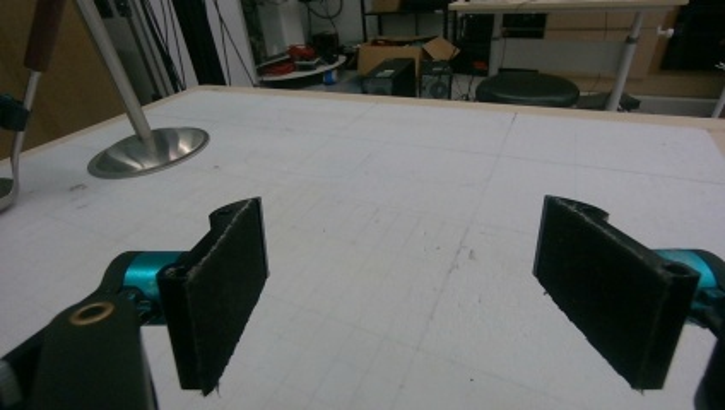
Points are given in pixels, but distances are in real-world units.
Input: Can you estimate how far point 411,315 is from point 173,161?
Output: Roughly 362 mm in a straight line.
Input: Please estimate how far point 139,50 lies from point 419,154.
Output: I get 2273 mm.
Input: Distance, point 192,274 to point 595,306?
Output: My estimate is 83 mm.
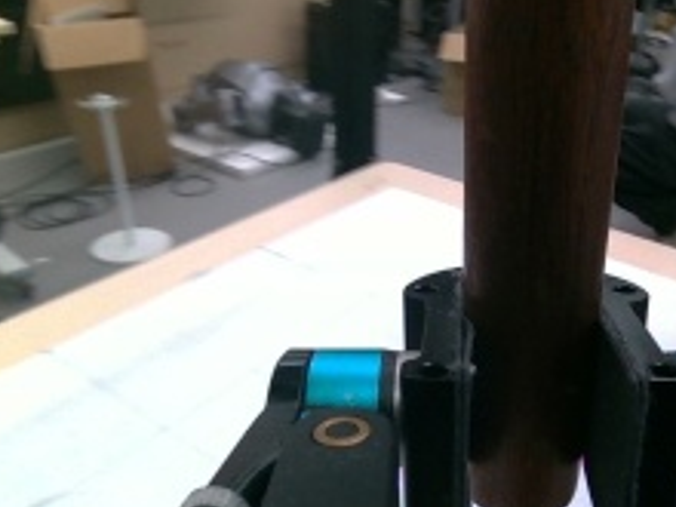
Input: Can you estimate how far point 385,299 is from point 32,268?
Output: Roughly 1610 mm in a straight line.
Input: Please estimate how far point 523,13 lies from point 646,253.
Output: I get 617 mm.
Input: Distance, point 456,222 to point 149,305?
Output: My estimate is 303 mm.
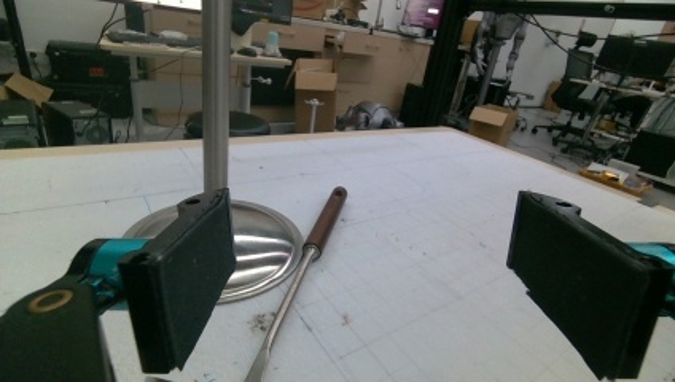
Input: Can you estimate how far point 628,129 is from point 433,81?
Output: Roughly 3457 mm in a straight line.
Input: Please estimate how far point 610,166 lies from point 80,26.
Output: I get 4190 mm.
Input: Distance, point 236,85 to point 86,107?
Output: My estimate is 774 mm.
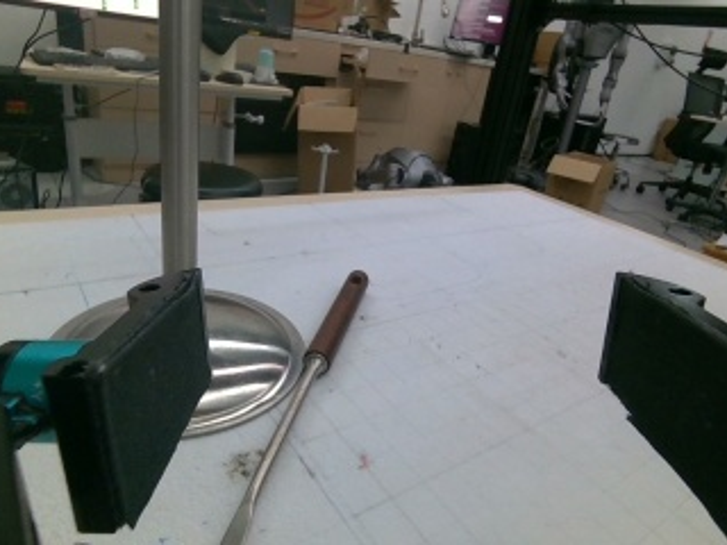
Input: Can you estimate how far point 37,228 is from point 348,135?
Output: Roughly 2078 mm in a straight line.
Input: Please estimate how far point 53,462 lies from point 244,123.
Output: I get 2739 mm.
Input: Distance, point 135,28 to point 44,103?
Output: My estimate is 992 mm.
